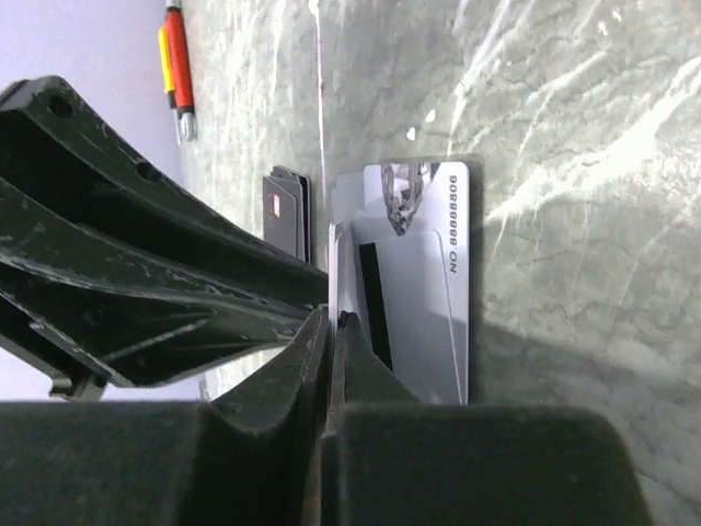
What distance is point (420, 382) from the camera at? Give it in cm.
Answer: around 14.5 centimetres
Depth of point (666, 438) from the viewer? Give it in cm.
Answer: around 8.1 centimetres
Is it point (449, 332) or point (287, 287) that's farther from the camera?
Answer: point (287, 287)
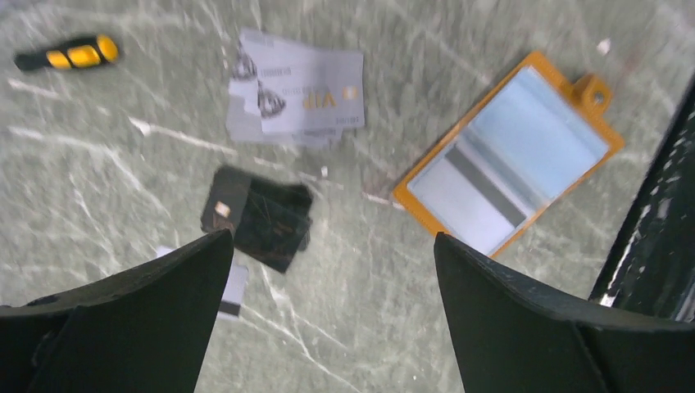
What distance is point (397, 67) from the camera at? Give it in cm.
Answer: around 28.8 centimetres
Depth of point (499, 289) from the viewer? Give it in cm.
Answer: around 8.7 centimetres
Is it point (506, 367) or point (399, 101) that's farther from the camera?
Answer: point (399, 101)
